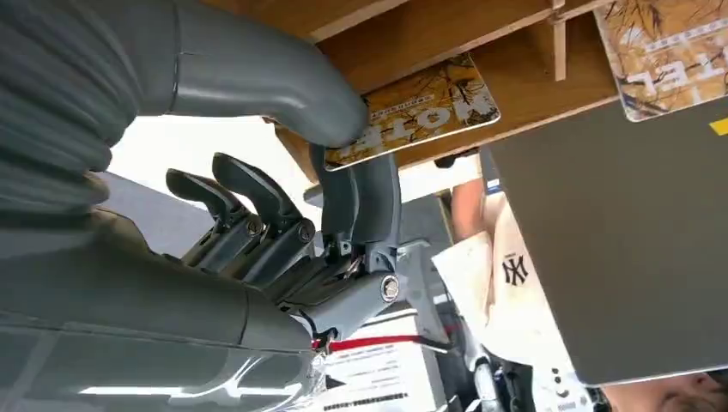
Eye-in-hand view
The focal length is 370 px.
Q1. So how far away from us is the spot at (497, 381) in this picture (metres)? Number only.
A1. 1.794

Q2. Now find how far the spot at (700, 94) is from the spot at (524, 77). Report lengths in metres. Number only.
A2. 0.056

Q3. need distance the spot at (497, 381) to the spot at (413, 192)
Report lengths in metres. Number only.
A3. 1.611

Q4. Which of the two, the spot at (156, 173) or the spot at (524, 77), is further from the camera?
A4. spot at (156, 173)

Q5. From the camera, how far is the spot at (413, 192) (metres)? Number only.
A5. 0.561

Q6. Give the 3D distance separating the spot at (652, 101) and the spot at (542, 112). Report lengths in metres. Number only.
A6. 0.035

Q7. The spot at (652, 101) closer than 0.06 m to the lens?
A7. no

